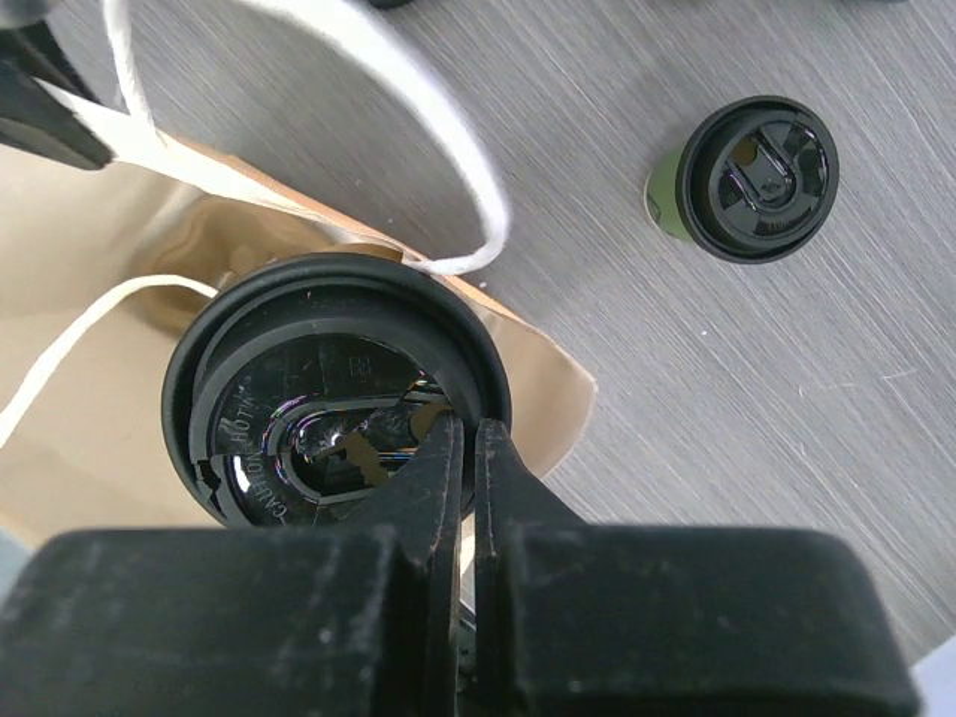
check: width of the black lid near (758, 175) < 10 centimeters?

yes

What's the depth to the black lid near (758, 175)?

about 30.8 centimeters

